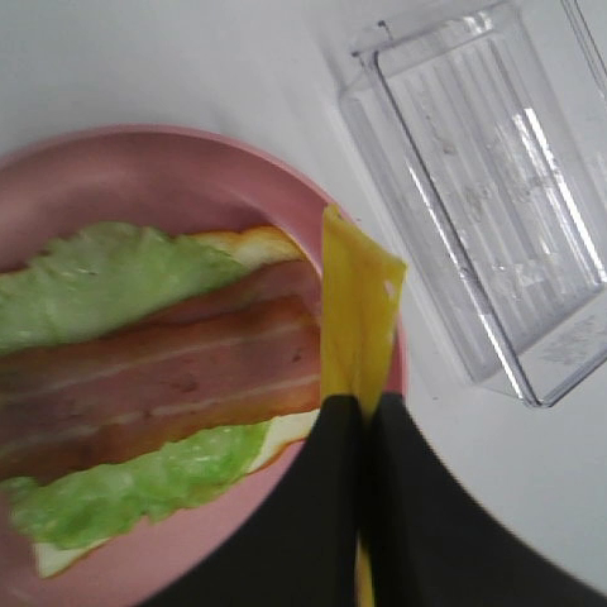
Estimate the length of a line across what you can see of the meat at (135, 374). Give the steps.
Real size ≈ 4.4 cm
Endpoints: (125, 333), (154, 450)
Apparent size = √((154 − 125)² + (450 − 333)²) = 121 px
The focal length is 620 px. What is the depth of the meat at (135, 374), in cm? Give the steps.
Depth = focal length × real size / apparent size = 620 × 4.4 / 121 = 22.5 cm
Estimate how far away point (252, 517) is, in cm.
7.8
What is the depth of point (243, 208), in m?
0.279
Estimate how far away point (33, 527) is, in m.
0.217
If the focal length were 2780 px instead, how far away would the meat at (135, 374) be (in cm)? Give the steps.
Depth = focal length × real size / apparent size = 2780 × 4.4 / 121 = 101.1 cm
